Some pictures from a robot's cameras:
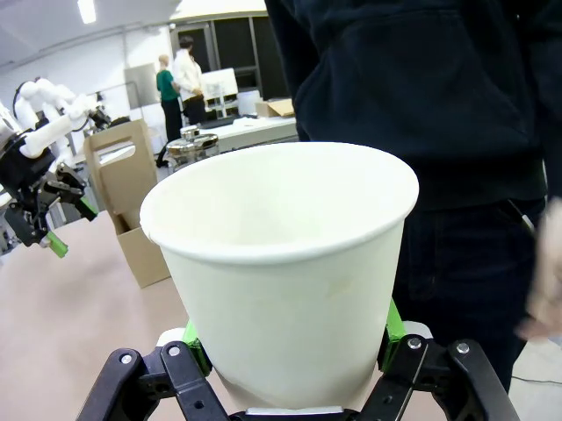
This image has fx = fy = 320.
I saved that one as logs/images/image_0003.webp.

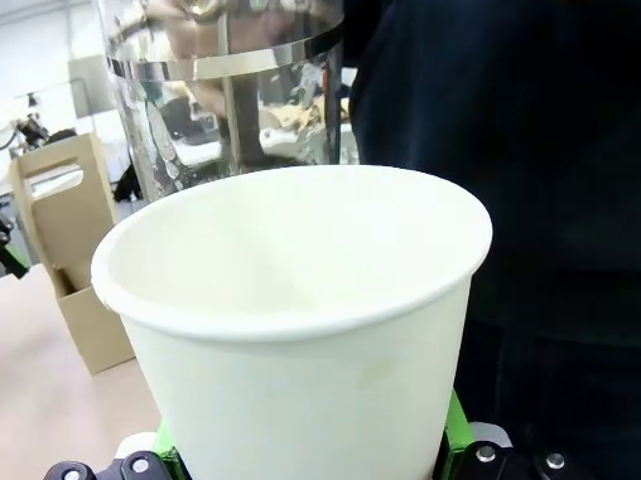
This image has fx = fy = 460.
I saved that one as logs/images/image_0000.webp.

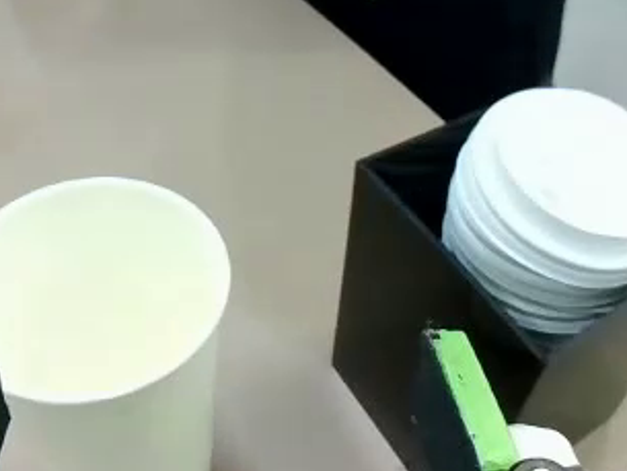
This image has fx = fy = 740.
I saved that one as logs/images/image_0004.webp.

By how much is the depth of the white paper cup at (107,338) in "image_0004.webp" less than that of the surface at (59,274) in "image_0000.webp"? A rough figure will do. 0.2 metres.
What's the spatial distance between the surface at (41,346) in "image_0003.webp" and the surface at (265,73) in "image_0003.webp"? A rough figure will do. 6.9 metres.
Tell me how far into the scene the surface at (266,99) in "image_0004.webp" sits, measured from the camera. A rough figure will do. 0.5 metres.
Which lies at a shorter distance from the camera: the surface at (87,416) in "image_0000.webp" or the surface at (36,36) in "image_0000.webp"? The surface at (87,416) in "image_0000.webp".
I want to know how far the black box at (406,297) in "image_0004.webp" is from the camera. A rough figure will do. 0.3 metres.
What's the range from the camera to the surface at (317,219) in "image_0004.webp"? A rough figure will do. 0.5 metres.
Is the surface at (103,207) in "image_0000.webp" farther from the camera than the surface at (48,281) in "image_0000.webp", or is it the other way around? The surface at (48,281) in "image_0000.webp".
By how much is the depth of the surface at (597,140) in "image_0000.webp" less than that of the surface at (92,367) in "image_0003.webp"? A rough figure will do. 0.1 metres.
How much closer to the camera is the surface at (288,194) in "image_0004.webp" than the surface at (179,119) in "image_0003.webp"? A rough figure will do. 3.9 metres.
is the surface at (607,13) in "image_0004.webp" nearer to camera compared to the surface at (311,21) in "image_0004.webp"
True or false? False.
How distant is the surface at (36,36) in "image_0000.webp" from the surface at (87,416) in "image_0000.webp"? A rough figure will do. 6.4 metres.
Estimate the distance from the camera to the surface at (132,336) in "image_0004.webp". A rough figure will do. 0.3 metres.
